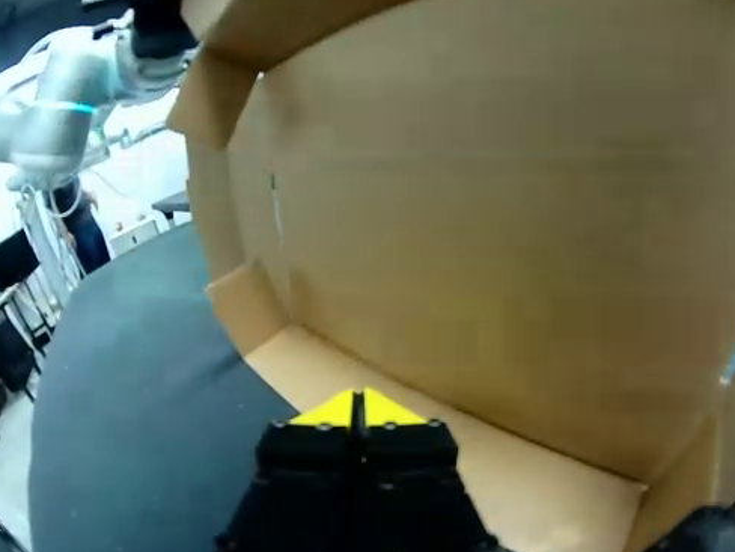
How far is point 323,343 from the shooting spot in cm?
16.3

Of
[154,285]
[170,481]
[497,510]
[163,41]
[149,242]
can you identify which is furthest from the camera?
[149,242]

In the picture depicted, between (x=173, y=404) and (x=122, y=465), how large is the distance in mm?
45

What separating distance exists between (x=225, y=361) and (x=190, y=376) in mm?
23

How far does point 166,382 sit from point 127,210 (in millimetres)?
2859

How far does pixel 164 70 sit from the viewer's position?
0.651 ft

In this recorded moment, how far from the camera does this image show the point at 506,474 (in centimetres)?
7.6

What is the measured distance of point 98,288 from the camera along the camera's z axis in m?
0.327

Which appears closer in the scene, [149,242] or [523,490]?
[523,490]

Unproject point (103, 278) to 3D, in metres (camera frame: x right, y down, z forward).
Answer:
(-0.420, 0.006, 0.373)

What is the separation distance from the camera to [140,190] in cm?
210.0

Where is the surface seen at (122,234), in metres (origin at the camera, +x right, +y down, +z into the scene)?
(-2.014, -0.335, 2.014)

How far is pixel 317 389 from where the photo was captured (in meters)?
0.132

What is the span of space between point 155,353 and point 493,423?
0.658 ft

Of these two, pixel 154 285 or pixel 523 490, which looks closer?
pixel 523 490

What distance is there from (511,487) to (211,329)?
19.1 cm

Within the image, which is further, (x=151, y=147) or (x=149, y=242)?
(x=151, y=147)

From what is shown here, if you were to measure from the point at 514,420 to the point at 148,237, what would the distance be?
2.815 meters

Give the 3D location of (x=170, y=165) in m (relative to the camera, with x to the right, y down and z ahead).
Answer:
(-1.678, -0.948, 2.204)

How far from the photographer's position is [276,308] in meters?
0.177

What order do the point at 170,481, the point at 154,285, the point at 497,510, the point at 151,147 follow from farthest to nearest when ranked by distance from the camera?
1. the point at 151,147
2. the point at 154,285
3. the point at 170,481
4. the point at 497,510

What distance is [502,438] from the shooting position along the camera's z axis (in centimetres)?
9.2

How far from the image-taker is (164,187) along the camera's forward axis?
225.4cm
